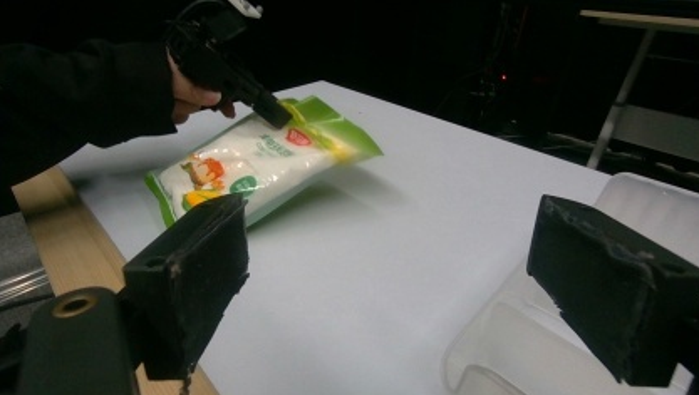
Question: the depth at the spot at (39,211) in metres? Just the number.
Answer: 0.406

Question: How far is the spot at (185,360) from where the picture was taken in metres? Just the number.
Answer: 0.067

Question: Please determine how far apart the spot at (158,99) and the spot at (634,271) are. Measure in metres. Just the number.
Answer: 0.396

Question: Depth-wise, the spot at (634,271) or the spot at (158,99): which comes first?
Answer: spot at (634,271)

